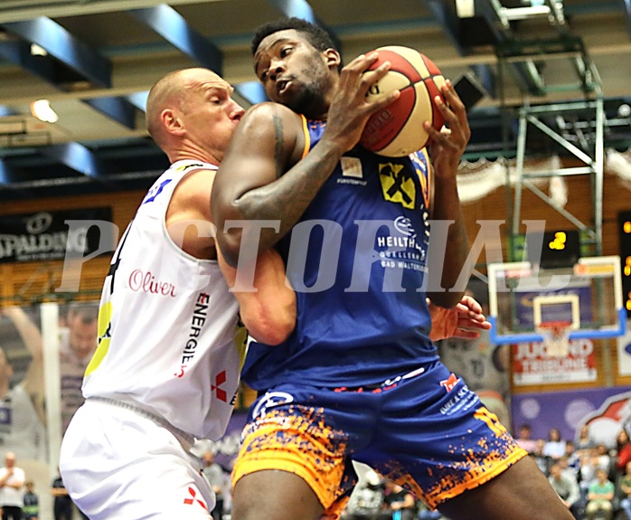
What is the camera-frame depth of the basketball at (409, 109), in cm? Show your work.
Edge pixels: (400, 45), (400, 157)
Physical span parallel to the image plane: about 33.3 cm
Span in the image = 157 - 45 = 112 px
Focal length: about 1060 px
Distance from the camera = focal length * physical span / span in the image = 1060 * 33.3 / 112 = 315.2 cm
